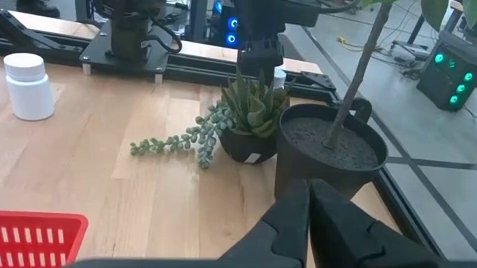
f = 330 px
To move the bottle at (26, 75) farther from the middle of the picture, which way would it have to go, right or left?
Left.
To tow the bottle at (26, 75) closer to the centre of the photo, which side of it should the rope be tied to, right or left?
Right.
